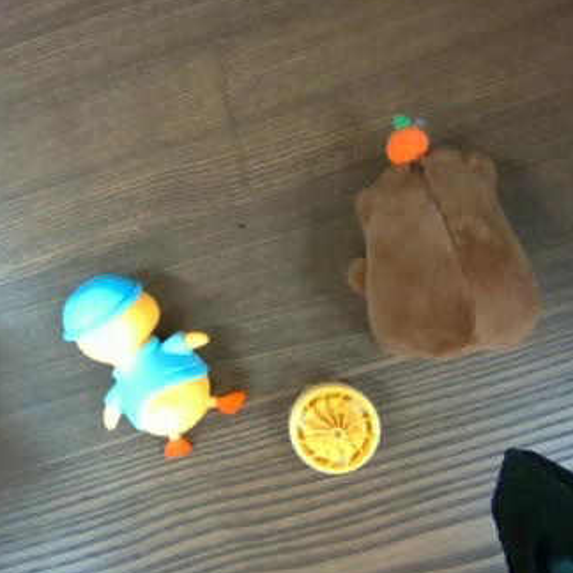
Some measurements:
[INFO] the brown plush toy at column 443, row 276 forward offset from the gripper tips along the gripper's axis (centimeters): 17.0
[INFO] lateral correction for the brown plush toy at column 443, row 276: right
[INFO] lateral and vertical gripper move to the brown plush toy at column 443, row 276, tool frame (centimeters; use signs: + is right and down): 10.5, 4.5
